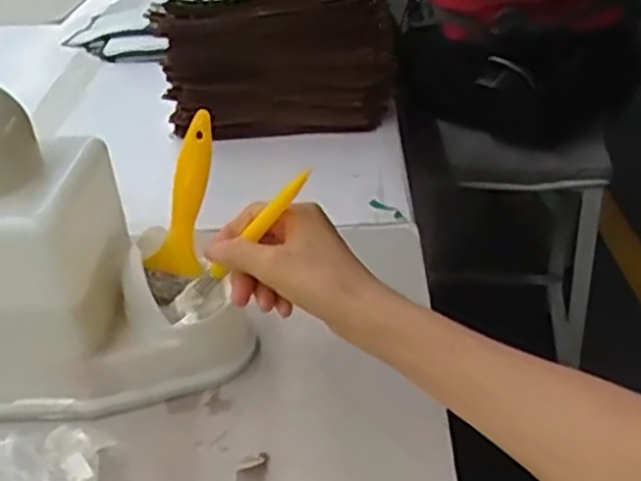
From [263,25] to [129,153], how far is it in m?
0.24

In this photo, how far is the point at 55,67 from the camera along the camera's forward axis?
1206mm

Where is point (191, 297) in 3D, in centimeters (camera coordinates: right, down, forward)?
(-9.2, 4.0, 53.8)

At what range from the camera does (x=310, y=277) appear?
45.7cm

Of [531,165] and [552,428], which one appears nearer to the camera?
[552,428]

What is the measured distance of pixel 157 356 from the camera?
0.54 meters

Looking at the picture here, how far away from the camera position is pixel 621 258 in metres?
1.97

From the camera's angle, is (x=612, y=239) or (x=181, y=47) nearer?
(x=181, y=47)

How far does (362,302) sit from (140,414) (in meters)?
0.21

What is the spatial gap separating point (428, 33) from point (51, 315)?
0.90 meters

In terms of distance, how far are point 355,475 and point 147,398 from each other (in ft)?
0.54

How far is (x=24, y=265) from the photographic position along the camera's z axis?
0.49m

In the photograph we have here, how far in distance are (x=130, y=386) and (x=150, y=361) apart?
0.02 meters

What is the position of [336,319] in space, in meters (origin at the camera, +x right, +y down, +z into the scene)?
(0.010, 0.048, 0.459)

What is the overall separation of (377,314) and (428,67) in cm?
91.0

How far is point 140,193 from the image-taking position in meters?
0.90

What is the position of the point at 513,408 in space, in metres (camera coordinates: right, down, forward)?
(0.104, 0.090, 0.403)

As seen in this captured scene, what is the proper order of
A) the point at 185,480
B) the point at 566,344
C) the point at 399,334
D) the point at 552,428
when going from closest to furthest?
the point at 552,428, the point at 399,334, the point at 185,480, the point at 566,344

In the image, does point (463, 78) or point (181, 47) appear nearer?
point (181, 47)

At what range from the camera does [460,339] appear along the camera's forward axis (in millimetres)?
428

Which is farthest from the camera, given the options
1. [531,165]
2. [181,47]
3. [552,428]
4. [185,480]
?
[531,165]

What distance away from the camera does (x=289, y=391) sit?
0.54 m

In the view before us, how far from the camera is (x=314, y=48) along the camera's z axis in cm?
86.3
